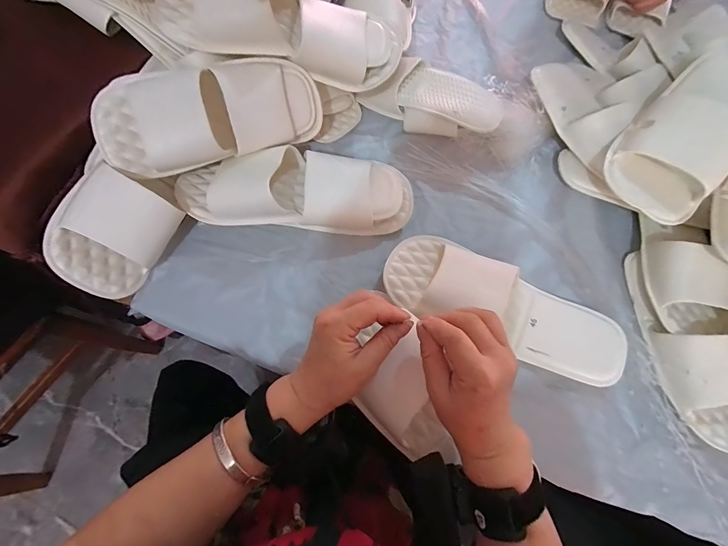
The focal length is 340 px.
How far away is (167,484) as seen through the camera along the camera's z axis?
0.870ft

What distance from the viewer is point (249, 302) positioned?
16.04 inches

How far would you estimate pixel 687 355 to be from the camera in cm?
36.6

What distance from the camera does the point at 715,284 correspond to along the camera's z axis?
1.214 feet

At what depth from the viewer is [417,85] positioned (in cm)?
50.2

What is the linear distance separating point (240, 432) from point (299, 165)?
0.323 m

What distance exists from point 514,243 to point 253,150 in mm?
354

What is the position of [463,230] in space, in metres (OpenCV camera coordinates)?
(0.134, -0.056, 0.456)

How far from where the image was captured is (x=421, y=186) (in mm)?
479

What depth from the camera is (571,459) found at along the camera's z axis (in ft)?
1.150

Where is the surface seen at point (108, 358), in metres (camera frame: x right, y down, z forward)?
(-0.791, 0.265, 1.057)

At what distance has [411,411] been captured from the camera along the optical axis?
0.318 metres

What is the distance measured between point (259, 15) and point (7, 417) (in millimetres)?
926

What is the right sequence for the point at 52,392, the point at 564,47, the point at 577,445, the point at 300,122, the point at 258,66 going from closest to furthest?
the point at 577,445 < the point at 258,66 < the point at 300,122 < the point at 564,47 < the point at 52,392

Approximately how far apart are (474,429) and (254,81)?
42.3 centimetres

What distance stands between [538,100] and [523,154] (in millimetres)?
79

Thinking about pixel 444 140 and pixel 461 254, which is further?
pixel 444 140

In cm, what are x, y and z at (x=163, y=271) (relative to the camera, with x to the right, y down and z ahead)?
(-24.4, -0.2, 41.5)

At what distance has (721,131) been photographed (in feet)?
1.243

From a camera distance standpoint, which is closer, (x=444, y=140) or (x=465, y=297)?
(x=465, y=297)

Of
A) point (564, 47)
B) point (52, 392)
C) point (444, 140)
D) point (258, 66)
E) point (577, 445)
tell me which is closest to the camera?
point (577, 445)

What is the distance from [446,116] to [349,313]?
13.06 inches

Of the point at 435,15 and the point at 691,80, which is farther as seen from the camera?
the point at 435,15
